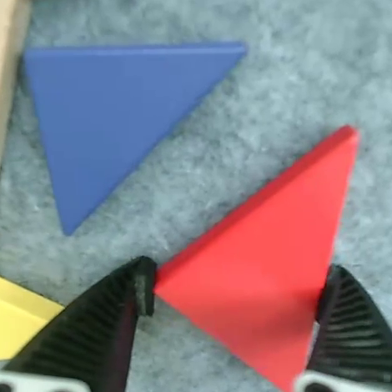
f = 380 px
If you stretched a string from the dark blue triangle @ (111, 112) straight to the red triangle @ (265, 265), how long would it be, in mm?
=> Estimated: 55 mm.
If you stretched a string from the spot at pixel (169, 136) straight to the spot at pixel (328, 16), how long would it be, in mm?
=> Estimated: 45 mm.
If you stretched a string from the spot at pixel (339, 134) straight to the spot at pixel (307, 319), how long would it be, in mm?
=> Estimated: 54 mm.
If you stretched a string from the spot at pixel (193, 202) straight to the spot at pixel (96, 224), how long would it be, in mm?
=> Estimated: 30 mm.
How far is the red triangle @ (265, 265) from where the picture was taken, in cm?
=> Its depth is about 9.9 cm.
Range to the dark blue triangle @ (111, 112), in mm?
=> The depth is 85 mm.
